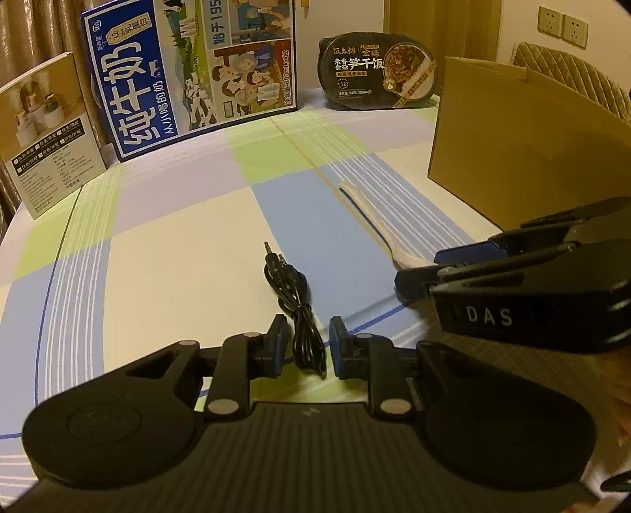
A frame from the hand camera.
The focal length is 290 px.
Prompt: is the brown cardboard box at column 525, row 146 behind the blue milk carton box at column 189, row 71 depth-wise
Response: No

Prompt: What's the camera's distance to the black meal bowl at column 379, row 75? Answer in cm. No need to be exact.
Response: 39

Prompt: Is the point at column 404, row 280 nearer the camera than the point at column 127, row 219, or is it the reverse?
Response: point at column 404, row 280

